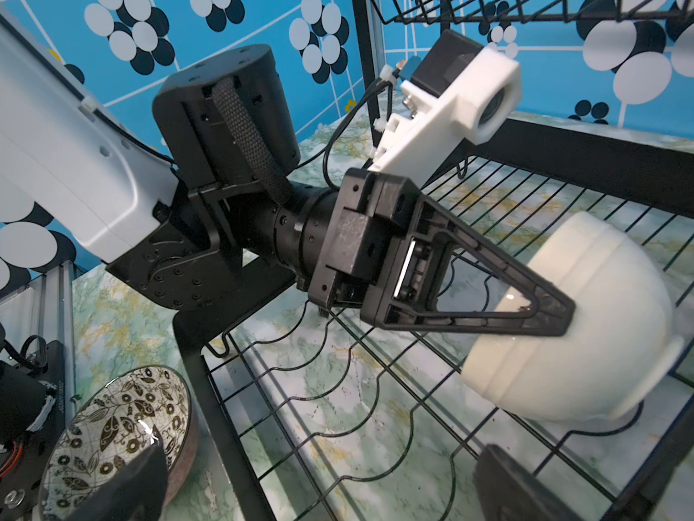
Figure out whether the cream-white bowl at (601,358) lies left or right of the hand.
Right.
Along the viewing direction, how far away is the cream-white bowl at (601,358)?
14.0 centimeters.
